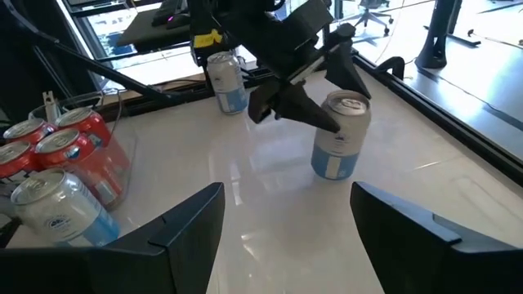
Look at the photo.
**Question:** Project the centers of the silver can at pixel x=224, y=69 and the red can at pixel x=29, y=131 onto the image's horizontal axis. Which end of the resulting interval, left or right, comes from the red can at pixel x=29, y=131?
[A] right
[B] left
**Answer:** [B] left

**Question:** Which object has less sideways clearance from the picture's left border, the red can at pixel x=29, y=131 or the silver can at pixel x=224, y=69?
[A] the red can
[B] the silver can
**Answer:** [A] the red can

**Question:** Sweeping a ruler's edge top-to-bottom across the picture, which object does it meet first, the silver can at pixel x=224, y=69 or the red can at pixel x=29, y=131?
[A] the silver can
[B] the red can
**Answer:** [A] the silver can

